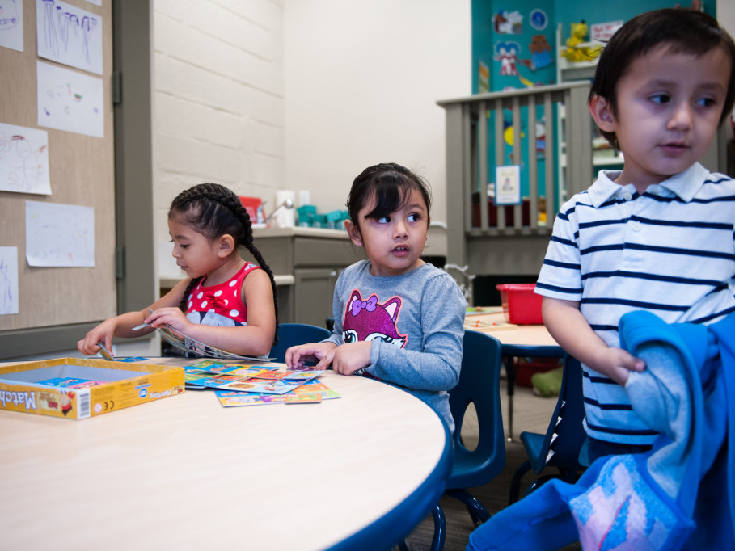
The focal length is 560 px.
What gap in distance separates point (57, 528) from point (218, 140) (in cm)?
331

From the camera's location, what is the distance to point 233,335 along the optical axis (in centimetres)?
113

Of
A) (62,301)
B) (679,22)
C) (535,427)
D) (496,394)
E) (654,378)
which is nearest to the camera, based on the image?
(654,378)

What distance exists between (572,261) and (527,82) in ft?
13.9

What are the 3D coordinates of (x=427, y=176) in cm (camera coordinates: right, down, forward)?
(41, -67, 385)

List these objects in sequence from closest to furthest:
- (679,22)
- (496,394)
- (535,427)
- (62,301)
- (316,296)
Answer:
(679,22)
(496,394)
(62,301)
(535,427)
(316,296)

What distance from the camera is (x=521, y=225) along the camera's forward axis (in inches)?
121

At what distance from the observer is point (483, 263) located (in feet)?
10.5

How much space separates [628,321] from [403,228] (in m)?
0.59

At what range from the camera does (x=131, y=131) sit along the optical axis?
2.13 m

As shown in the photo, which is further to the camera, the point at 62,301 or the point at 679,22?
the point at 62,301

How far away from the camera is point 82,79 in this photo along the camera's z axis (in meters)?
2.00

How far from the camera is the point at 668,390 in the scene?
55 centimetres

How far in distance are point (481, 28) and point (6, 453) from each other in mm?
4399

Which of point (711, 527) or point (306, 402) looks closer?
point (711, 527)

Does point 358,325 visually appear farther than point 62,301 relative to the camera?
No

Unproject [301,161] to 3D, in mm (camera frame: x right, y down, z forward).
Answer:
(-484, -829, 4115)

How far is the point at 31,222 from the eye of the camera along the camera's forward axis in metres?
1.84

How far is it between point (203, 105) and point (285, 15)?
1260 millimetres

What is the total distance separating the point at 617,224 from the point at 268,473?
22.4 inches

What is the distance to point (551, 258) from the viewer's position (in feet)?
2.74

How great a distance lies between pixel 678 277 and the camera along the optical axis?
0.73m

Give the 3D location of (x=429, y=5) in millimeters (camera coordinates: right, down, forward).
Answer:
(414, -1802, 3770)
